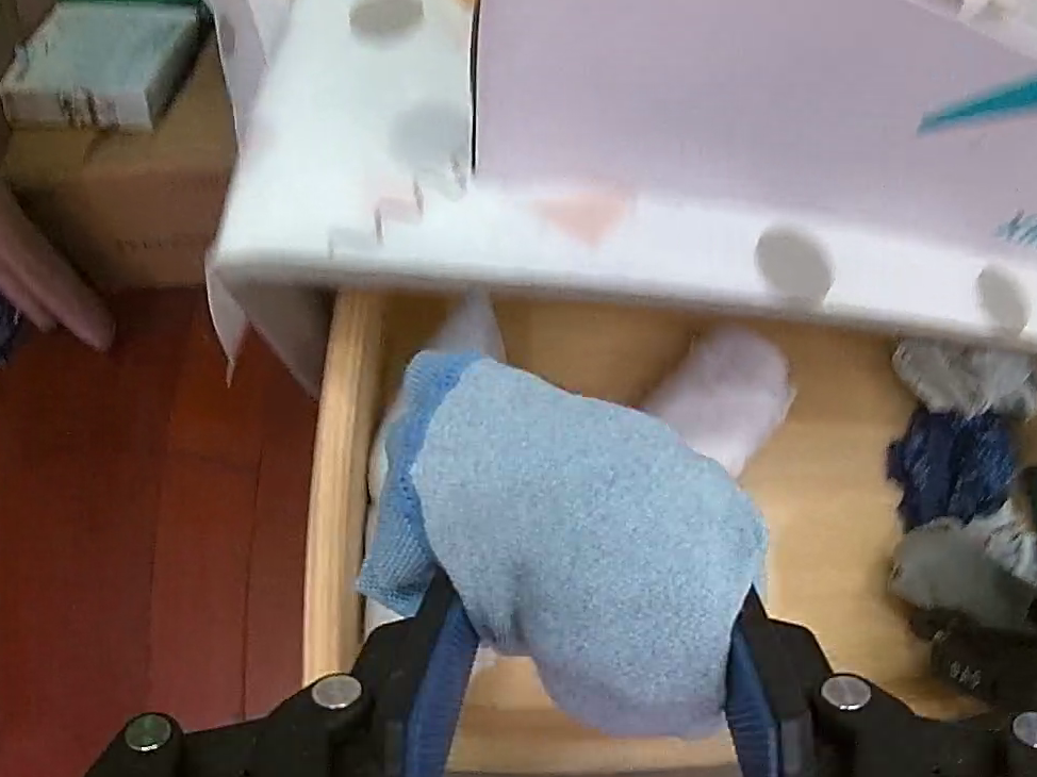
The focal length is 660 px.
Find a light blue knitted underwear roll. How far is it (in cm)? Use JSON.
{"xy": [602, 551], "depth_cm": 10.5}
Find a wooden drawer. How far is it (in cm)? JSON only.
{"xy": [821, 490], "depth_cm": 36.3}
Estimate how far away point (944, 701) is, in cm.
28.0
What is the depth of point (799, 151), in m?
0.203
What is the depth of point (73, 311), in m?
0.496
